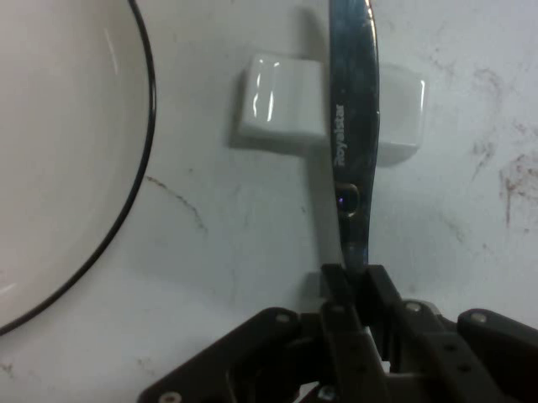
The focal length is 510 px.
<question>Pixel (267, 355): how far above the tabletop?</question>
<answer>It's 7.8 centimetres up.</answer>
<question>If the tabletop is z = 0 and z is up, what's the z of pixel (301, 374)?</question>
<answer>It's 6.7 centimetres up.</answer>
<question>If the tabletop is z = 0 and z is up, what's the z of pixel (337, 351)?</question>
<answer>Its height is 9.2 centimetres.</answer>
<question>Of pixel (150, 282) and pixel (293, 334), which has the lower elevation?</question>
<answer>Pixel (150, 282) is lower.</answer>
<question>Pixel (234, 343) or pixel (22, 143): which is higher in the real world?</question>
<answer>Pixel (234, 343) is higher.</answer>
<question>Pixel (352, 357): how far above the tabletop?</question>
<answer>Its height is 9.5 centimetres.</answer>
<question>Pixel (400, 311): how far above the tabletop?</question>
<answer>Its height is 6.7 centimetres.</answer>
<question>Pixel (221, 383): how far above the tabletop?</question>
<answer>Its height is 9.6 centimetres.</answer>
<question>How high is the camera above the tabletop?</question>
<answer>It's 20.3 centimetres up.</answer>
